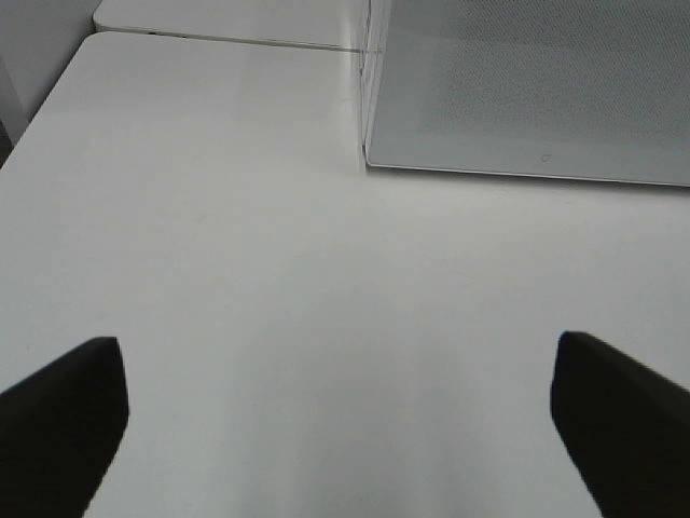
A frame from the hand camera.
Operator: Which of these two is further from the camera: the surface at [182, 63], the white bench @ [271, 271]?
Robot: surface at [182, 63]
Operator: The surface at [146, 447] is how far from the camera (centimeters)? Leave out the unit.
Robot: 33.6
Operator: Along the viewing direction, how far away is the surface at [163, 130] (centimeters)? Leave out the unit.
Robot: 54.7
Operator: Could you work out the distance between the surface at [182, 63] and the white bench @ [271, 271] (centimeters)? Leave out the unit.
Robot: 33.0
